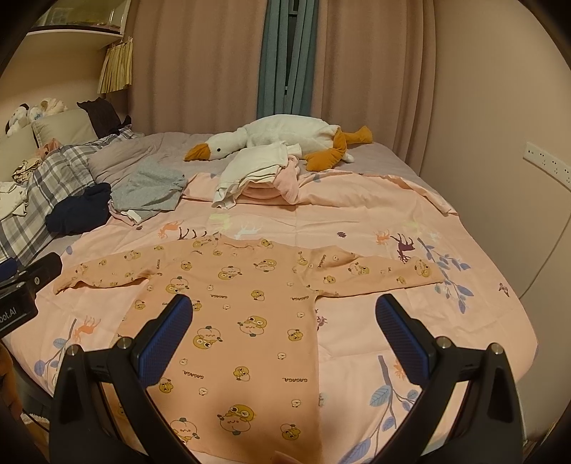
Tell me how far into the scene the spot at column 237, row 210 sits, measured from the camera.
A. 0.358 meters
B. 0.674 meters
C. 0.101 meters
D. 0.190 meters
B
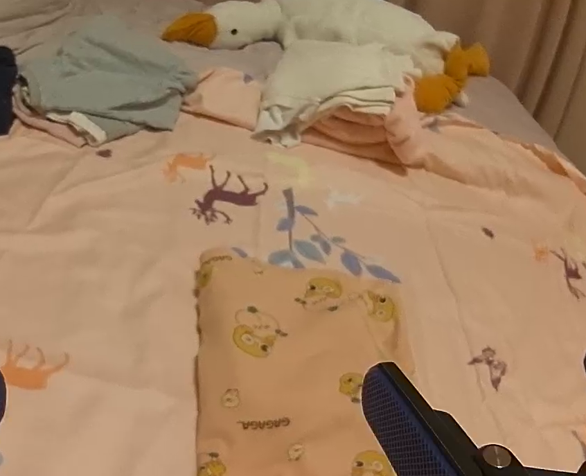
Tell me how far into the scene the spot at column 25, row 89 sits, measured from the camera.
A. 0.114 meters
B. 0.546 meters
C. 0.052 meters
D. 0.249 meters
B
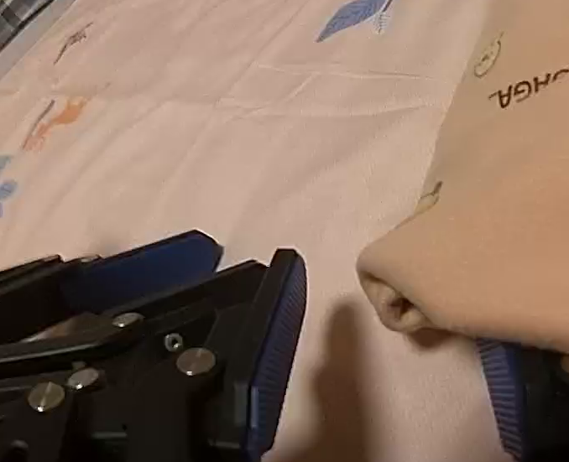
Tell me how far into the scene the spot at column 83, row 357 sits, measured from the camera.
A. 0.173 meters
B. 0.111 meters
B
